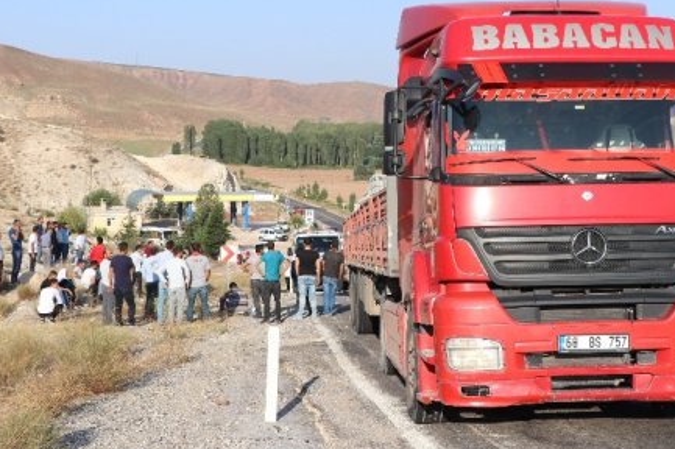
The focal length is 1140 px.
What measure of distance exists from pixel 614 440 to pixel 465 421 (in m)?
1.67

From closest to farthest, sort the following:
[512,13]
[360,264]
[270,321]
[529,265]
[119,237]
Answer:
[529,265]
[512,13]
[360,264]
[270,321]
[119,237]

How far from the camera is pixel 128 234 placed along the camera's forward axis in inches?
2428

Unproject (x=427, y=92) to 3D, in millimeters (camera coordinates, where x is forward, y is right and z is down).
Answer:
(9866, 785, -1144)

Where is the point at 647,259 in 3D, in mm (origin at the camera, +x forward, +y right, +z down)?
(9160, 2509, 285)

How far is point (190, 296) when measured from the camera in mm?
22935

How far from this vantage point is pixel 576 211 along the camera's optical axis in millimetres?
9094

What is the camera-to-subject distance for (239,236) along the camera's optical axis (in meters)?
80.2

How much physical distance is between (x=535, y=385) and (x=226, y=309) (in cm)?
1760

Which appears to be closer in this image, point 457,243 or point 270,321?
point 457,243

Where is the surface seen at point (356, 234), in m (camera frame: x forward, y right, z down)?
(18.35, 0.30, 0.16)

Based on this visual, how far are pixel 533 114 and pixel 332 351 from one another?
821 centimetres

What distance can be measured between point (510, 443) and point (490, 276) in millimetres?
1403

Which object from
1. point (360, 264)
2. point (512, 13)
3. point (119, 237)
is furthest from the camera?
point (119, 237)

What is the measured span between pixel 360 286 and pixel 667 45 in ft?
31.8

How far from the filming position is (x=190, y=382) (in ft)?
45.3

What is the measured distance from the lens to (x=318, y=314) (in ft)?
85.1

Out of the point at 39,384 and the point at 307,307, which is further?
the point at 307,307

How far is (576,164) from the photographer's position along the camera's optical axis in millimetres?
9198

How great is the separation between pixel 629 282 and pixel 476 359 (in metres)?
1.38

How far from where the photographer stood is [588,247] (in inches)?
358

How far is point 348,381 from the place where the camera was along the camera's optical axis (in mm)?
13496

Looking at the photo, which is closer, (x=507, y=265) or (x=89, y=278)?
(x=507, y=265)
